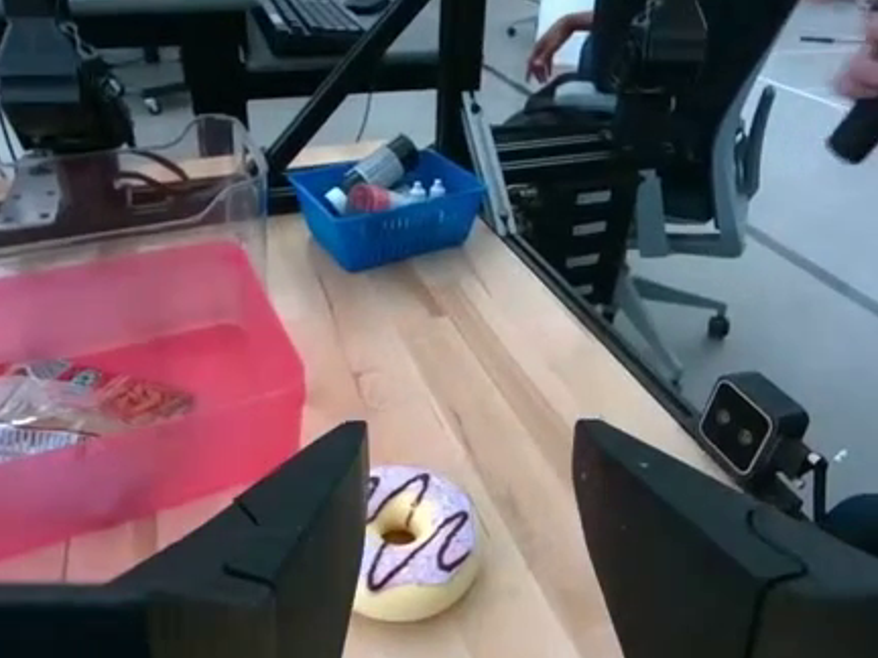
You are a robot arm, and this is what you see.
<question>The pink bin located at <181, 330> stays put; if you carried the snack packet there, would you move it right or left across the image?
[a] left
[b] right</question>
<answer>[b]</answer>
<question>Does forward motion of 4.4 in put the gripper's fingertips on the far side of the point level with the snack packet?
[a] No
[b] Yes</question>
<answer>[a]</answer>
